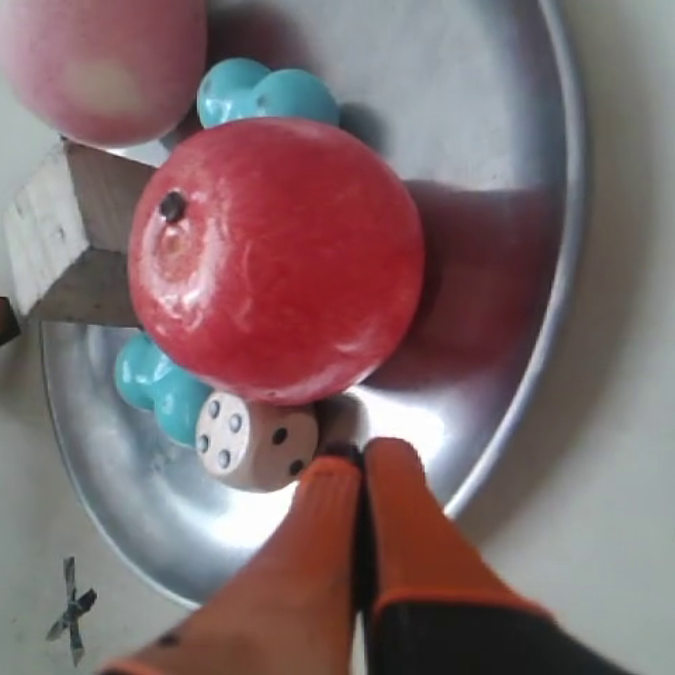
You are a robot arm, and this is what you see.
To aim at the plate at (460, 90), where should the TCP go, across and up or down?
a) right by 1.2 inches / down by 2.4 inches
b) left by 1.2 inches / up by 2.4 inches
c) right by 1.2 inches / up by 2.4 inches
d) left by 1.2 inches / down by 2.4 inches
-> c)
What's the camera depth reading for the plate?
a) 5.1 inches
b) 8.3 inches
-> b)
